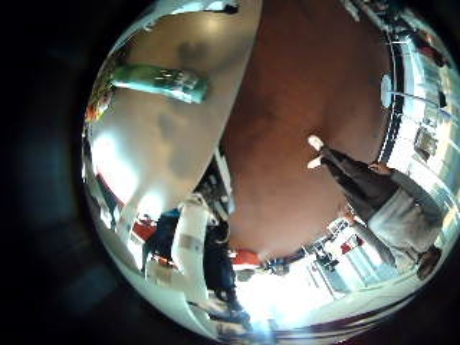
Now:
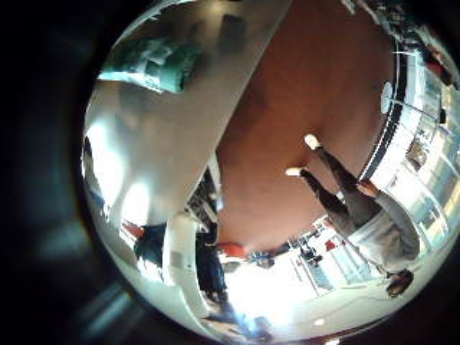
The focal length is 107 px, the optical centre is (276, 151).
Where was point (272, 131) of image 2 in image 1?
[276, 135]
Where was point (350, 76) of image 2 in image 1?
[345, 75]
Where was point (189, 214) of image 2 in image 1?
[201, 204]
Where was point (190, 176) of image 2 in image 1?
[203, 152]
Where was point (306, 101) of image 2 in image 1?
[306, 103]
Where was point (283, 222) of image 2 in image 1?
[297, 226]
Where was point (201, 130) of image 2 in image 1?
[211, 120]
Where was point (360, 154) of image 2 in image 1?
[368, 151]
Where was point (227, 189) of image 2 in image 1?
[238, 195]
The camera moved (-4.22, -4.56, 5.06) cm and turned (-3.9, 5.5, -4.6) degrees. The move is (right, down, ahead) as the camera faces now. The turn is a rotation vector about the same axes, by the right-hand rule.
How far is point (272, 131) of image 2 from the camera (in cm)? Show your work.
Match in image 1: (276, 135)
Lens distortion: small
Corrected for the turn = (276, 135) rotated by (3.9, -5.5, 4.6) degrees = (267, 127)
Shift in x = 267 − 272 = -5 px, too small to triangulate
Estimated depth ≈ 94.9 cm
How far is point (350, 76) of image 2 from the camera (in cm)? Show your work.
Match in image 1: (345, 75)
Lens distortion: too large to triangulate
Estimated depth ≈ 86.6 cm
